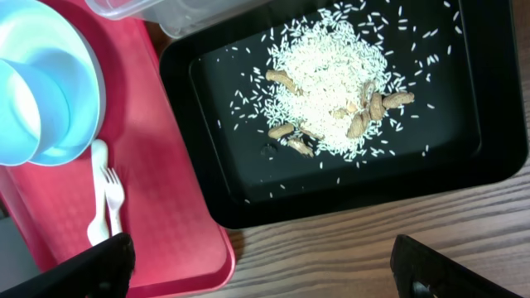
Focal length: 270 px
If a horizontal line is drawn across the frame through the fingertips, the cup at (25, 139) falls above it.
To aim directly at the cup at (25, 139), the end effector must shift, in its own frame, down.
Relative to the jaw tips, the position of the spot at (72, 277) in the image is lower.
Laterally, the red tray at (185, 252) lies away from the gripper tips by 97mm left.
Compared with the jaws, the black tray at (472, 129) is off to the right.
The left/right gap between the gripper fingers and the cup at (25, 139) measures 298mm left.
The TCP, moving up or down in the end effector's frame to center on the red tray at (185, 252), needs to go 182mm down.
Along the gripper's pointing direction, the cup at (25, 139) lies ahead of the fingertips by 233mm.
